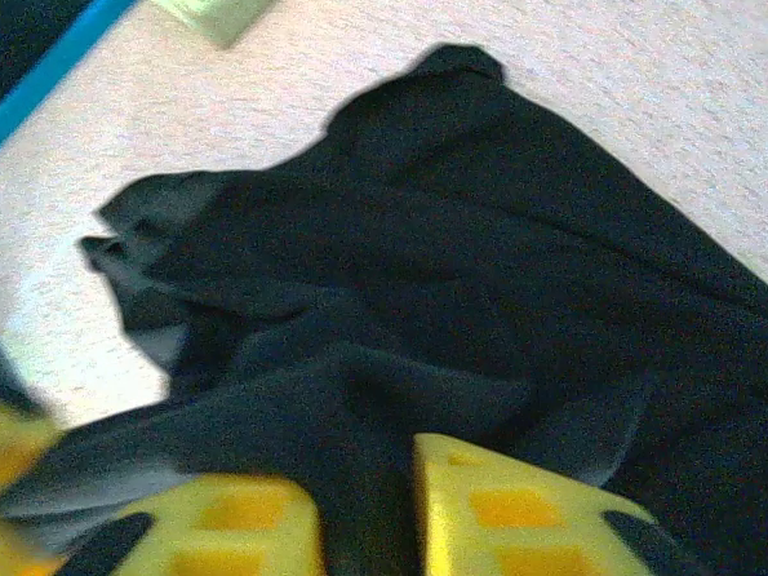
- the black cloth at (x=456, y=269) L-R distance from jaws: 52mm to the right
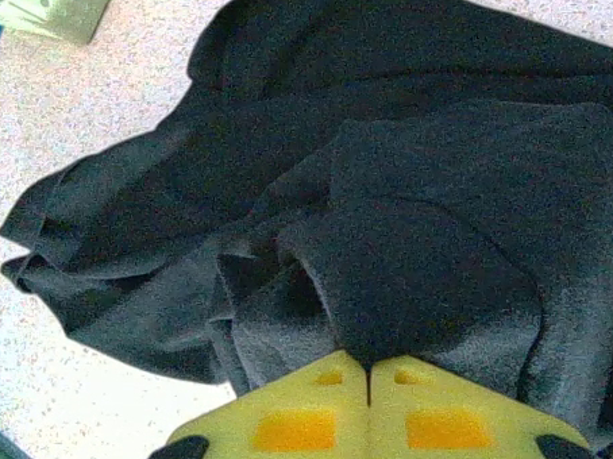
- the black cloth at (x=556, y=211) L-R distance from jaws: 47mm to the right
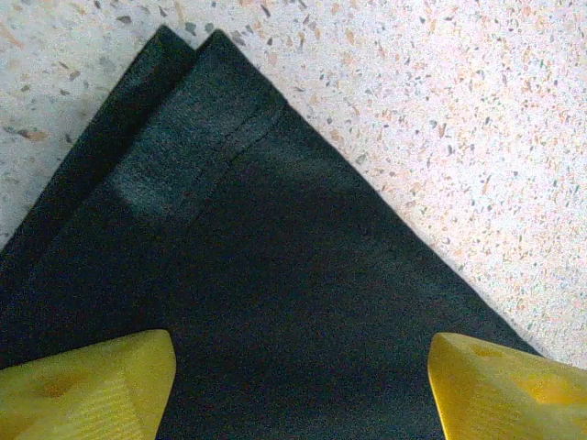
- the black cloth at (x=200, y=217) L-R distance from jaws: 26mm to the left
